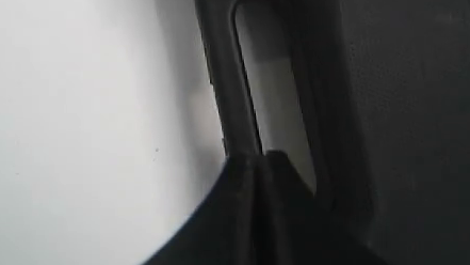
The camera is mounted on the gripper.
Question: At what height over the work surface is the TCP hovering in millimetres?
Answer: 131 mm

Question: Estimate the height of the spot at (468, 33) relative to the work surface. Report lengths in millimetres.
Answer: 58 mm

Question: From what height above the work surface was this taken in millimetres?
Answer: 251 mm

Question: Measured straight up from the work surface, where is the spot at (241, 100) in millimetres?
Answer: 41 mm

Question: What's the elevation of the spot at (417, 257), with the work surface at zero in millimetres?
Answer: 56 mm

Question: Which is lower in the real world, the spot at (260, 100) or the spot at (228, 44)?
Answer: The spot at (260, 100)

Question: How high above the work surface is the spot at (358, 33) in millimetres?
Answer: 59 mm

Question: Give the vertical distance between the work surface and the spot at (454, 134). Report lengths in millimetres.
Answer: 58 mm

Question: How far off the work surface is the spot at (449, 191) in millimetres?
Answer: 57 mm

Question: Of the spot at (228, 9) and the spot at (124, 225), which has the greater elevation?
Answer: The spot at (228, 9)

